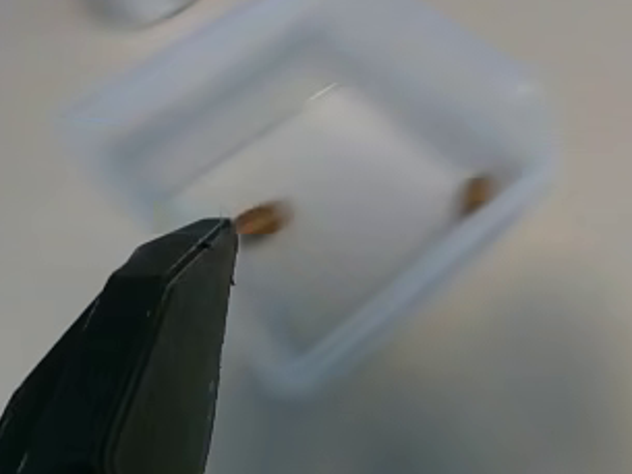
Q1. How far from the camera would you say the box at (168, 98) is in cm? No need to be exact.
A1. 28

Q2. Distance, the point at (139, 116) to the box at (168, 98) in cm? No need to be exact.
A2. 1

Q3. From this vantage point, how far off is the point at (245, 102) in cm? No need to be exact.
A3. 29

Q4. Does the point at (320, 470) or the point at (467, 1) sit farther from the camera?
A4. point at (467, 1)

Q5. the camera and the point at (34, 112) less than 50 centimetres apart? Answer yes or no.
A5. yes

